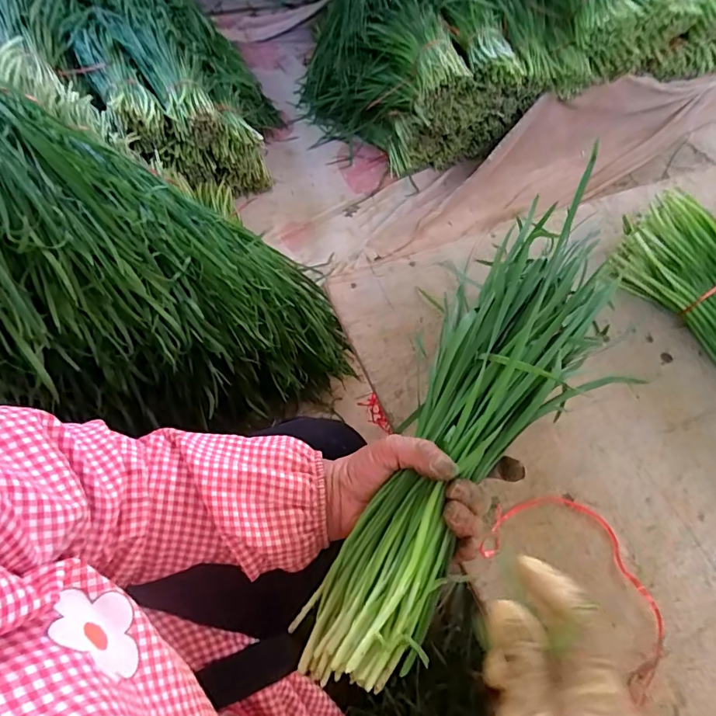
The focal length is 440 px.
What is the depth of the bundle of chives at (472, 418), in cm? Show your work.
Edges: (595, 147), (314, 680)
Actual size ~ 43.4 cm
Size in the image = sqrt((595 - 314)**2 + (680 - 147)**2) = 603 px
Distance = focal length * actual size / size in the image = 440 * 43.4 / 603 = 31.7 cm
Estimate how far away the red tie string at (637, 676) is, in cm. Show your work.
Edges: (498, 508), (659, 663)
Actual size ~ 19.2 cm
Size in the image = sqrt((659 - 498)**2 + (663 - 508)**2) = 223 px
Distance = focal length * actual size / size in the image = 440 * 19.2 / 223 = 37.9 cm
